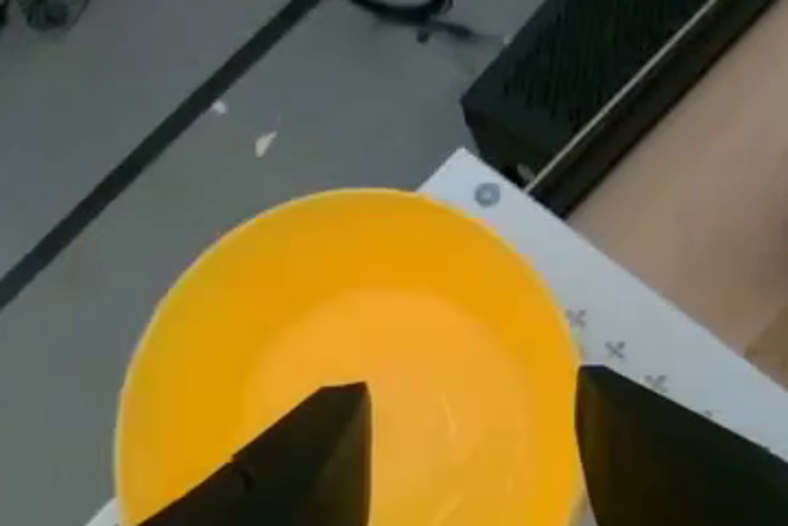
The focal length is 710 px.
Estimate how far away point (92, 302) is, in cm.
151.3
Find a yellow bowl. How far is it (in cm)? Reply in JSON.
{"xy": [363, 287], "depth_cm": 21.3}
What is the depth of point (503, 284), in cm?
18.6
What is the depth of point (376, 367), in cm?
21.1
